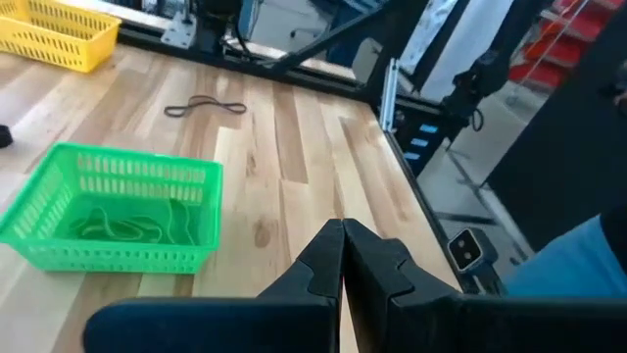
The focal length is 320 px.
The camera is separated from the spot at pixel (446, 219) by 1.94 metres.
Looking at the spot at pixel (91, 41) and the spot at pixel (282, 43), the one further back is the spot at pixel (282, 43).
Along the camera's viewing axis, the spot at pixel (437, 18) is 3.13 metres out.
From the spot at pixel (91, 41) to the spot at pixel (282, 43) it is 3.25 metres.
From the look of it, the spot at pixel (446, 21) is 2.85 metres from the camera.
The depth of the spot at pixel (208, 292) is 0.29 metres.
The spot at pixel (145, 162) sits 0.32 metres from the camera.
